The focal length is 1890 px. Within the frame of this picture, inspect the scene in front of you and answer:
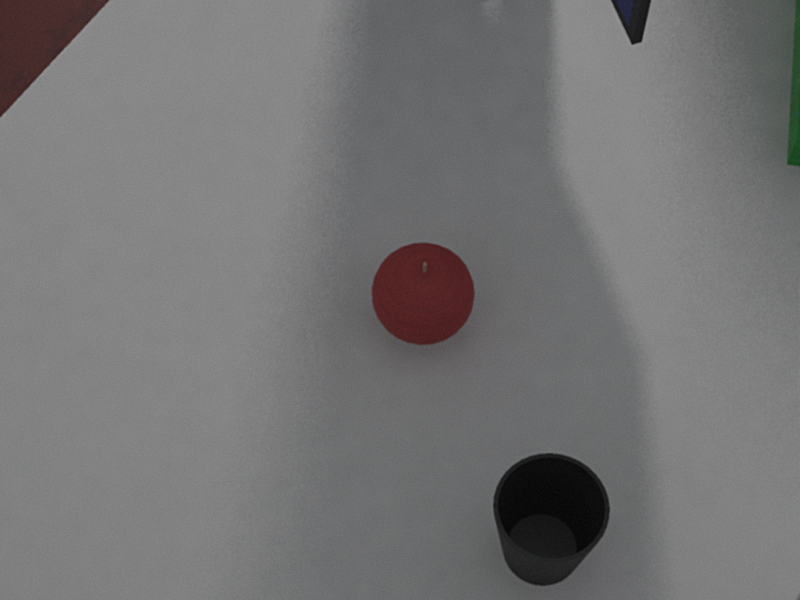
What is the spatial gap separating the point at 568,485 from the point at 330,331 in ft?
0.723

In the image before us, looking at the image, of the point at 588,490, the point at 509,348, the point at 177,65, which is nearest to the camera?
the point at 588,490

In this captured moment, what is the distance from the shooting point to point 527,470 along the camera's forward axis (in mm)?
1256

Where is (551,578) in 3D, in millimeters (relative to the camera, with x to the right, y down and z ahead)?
(102, 187, 1265)

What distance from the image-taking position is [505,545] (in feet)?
4.065

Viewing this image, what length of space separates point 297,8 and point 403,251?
276 mm

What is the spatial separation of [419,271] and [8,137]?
1.162 feet

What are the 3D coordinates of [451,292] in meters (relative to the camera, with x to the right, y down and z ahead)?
(0.036, -0.005, 1.323)

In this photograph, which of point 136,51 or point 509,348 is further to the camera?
point 136,51

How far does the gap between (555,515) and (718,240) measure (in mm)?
260

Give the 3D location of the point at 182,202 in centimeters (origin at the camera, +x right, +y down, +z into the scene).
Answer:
(-16.4, -7.4, 142.5)

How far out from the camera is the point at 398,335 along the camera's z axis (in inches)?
52.80

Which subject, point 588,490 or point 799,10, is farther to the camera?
point 799,10

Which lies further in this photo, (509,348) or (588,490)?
(509,348)

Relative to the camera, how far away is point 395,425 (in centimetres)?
134.3

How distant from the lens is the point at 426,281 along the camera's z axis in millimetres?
1320

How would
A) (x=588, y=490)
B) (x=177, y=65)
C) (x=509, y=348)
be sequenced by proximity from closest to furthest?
1. (x=588, y=490)
2. (x=509, y=348)
3. (x=177, y=65)

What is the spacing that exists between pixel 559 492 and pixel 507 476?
0.186ft

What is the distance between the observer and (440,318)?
1324 millimetres

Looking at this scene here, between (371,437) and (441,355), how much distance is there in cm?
8.2

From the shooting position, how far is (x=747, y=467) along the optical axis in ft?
4.372

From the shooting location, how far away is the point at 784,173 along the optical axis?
1.446 m

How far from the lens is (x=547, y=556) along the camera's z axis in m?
1.295
